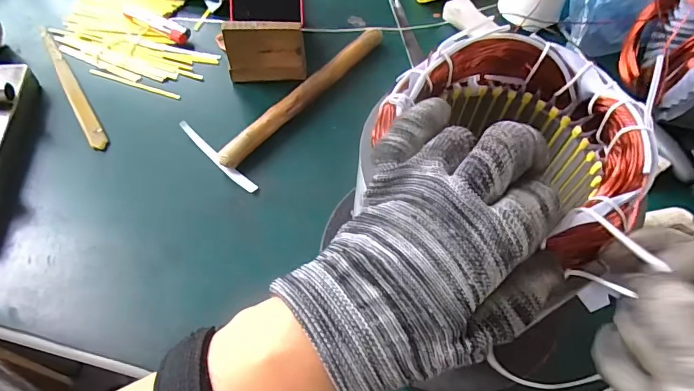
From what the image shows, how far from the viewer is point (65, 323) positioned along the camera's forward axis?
33.7 centimetres

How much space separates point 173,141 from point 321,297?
0.320m

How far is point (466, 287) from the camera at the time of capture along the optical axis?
0.552ft

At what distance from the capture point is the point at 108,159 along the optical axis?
16.62 inches

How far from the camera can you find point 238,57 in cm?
46.0

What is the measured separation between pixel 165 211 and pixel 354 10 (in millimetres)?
358

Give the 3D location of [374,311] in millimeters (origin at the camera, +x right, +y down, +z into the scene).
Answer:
(10, 45, 169)

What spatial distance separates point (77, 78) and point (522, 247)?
0.495 m

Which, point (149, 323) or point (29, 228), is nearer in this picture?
point (149, 323)

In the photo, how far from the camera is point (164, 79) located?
47.9 cm

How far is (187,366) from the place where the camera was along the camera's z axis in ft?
0.563

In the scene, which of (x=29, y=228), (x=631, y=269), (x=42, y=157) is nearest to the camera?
(x=631, y=269)

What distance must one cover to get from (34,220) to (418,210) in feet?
1.217

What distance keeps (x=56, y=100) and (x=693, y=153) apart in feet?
2.131

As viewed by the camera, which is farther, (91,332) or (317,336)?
(91,332)

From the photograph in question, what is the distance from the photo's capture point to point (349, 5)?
0.579m

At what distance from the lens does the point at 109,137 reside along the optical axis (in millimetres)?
433

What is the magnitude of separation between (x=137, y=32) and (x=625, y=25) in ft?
1.810

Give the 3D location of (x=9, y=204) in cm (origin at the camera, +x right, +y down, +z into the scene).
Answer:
(-30.1, 0.8, 38.0)

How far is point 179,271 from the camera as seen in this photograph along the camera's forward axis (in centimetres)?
36.3

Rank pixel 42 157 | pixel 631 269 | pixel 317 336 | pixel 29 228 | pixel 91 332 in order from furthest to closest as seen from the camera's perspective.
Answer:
pixel 42 157 → pixel 29 228 → pixel 91 332 → pixel 631 269 → pixel 317 336

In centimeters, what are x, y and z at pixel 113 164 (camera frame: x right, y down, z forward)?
(-22.6, -3.0, 41.9)

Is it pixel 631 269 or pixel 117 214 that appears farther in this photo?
pixel 117 214
